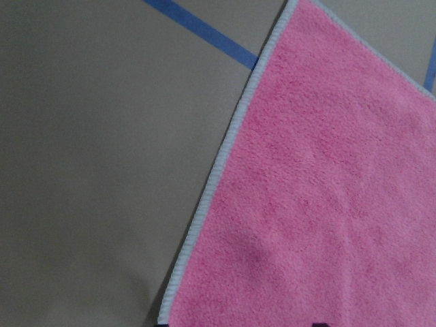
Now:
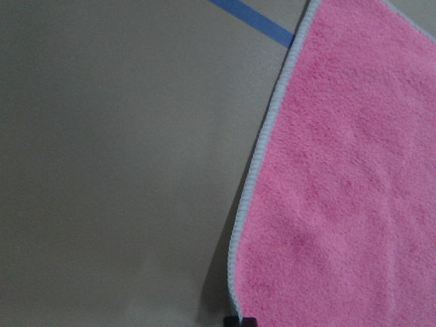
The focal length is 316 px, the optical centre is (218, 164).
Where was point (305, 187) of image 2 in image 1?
[262, 204]
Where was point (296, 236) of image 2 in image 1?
[251, 253]
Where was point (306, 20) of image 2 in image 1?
[270, 44]
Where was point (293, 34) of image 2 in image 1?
[257, 56]
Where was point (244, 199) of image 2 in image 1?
[198, 214]
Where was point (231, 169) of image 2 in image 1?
[189, 184]
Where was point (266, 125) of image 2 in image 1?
[226, 143]
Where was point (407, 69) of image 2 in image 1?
[367, 94]
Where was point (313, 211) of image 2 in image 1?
[269, 228]
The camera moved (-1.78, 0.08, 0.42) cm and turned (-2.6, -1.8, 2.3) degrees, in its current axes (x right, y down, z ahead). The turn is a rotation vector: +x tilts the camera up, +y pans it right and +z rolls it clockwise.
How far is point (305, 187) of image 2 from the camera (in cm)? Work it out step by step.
Match in image 1: (262, 204)
Lens distortion: small
With the camera's turn undone = (262, 204) rotated by (2.6, 1.8, -2.3) degrees = (273, 188)
Shift in x = 273 − 305 = -32 px
Pixels from centre = 273 − 218 = 55 px
Depth = (focal length × move right − pixels from centre × move ahead) ÷ shift = (316 × (-1.78) − 55 × 0.42) ÷ (-32) = (-562.48 − 23.1) ÷ (-32) = -585.58 ÷ (-32) = 18.3 cm
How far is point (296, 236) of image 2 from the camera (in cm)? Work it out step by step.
Match in image 1: (251, 253)
Lens distortion: small
With the camera's turn undone = (251, 253) rotated by (2.6, 1.8, -2.3) degrees = (264, 236)
Shift in x = 264 − 296 = -32 px
Pixels from centre = 264 − 218 = 46 px
Depth = (focal length × move right − pixels from centre × move ahead) ÷ shift = (316 × (-1.78) − 46 × 0.42) ÷ (-32) = (-562.48 − 19.32) ÷ (-32) = -581.8 ÷ (-32) = 18.2 cm
